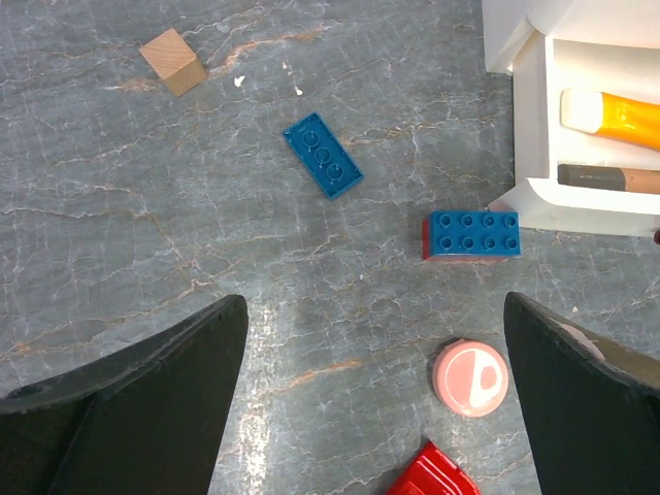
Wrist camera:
Could you estimate how far the pink disc near 467,377 is from the camera? I need it in millimeters. Leave out the unit.
316
What's the distance from my viewpoint to the spot at pixel 553,455? I need it in millimeters. Leave out the unit.
103
farther from camera: the spot at pixel 183,424 or the orange tube near 632,114?
orange tube near 632,114
Report the point-to-point distance between the spot at pixel 6,374 and the pink disc near 467,377. I need it in millimeters. Leave out the unit.
324
Report the depth value at the spot at pixel 57,243. I need it in millimeters. Leave out the unit.
346
Depth to the spot at pixel 6,374, please. I need it in millimeters. Leave out the unit.
333
Tell me how far into the scene the spot at pixel 30,60 sits, measured from the camera. I need it in millimeters. Leave out the unit.
366
